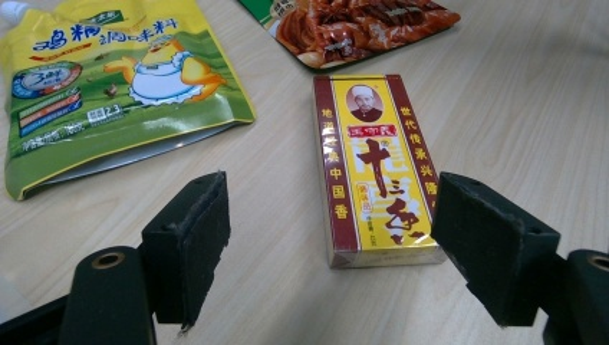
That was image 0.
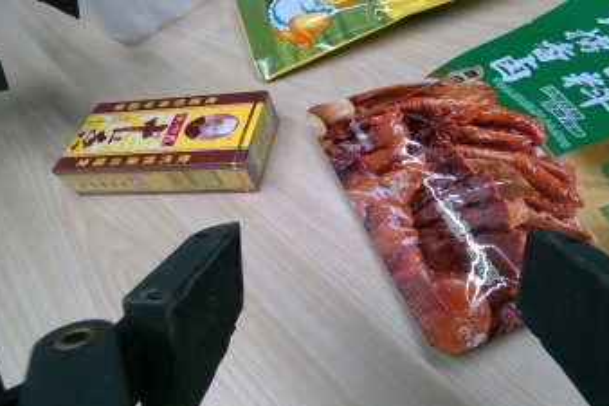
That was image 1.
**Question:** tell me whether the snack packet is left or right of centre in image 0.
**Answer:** left

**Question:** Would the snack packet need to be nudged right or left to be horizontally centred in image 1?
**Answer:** left

